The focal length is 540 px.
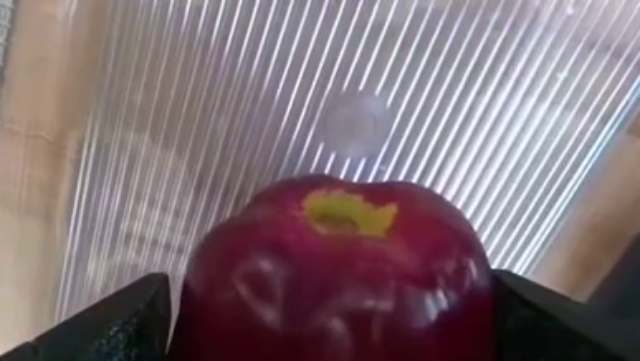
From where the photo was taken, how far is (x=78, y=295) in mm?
144

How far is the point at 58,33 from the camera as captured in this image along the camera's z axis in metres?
0.11

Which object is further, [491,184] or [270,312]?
[491,184]

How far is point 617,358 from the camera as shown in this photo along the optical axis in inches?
2.85

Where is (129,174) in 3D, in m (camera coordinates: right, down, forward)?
(-0.047, -0.001, 0.128)

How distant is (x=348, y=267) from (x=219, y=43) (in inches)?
2.33

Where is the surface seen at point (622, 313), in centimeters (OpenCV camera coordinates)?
(9.0, 4.0, 16.6)

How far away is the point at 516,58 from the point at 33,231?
0.13m

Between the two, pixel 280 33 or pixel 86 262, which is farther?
pixel 86 262

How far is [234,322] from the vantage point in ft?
0.28

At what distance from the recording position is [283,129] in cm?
12.9

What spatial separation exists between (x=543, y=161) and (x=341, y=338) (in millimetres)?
88

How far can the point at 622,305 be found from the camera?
166 millimetres

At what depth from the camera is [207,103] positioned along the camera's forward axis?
12.2 cm

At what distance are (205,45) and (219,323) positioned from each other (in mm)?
61

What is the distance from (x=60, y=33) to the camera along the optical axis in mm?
109

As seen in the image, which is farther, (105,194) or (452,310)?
(105,194)

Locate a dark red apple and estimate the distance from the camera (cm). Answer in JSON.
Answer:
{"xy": [328, 325], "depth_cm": 8.3}
